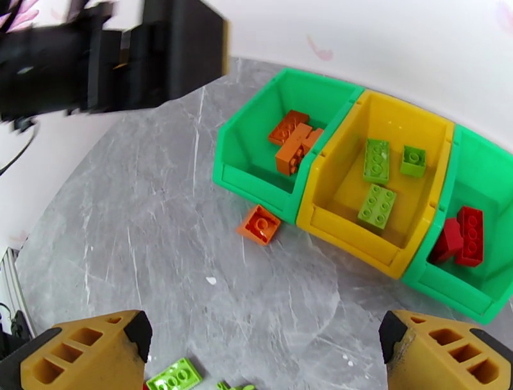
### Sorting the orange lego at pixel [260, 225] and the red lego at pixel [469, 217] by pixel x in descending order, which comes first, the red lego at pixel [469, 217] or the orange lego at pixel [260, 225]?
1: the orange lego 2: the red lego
2

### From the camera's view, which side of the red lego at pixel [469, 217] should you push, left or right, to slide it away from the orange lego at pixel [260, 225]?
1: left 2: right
1

